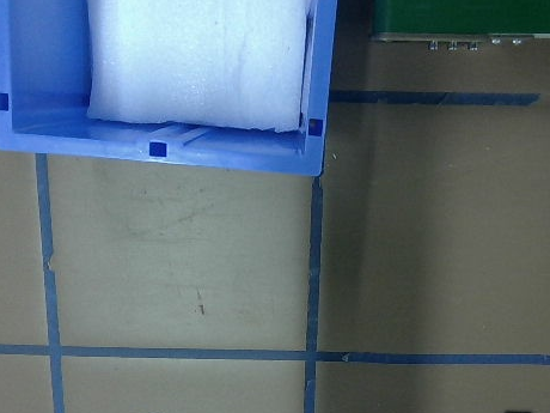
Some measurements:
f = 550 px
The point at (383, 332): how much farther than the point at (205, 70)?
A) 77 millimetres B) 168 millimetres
A)

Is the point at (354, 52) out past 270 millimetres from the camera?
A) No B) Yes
B)

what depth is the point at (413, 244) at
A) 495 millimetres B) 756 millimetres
A)

